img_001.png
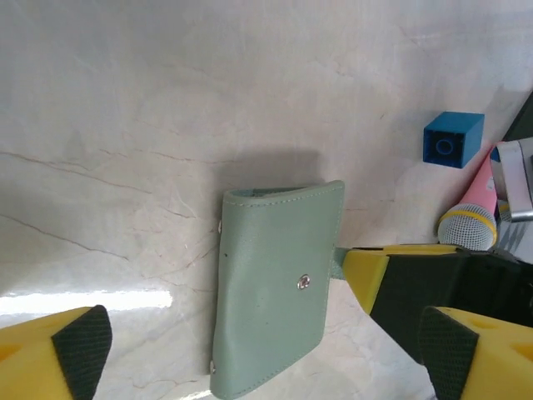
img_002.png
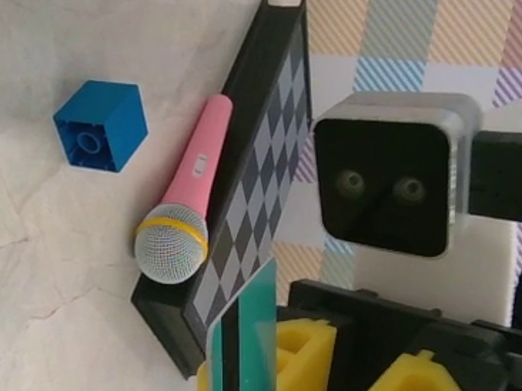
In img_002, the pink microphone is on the left.
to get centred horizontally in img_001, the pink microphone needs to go left.
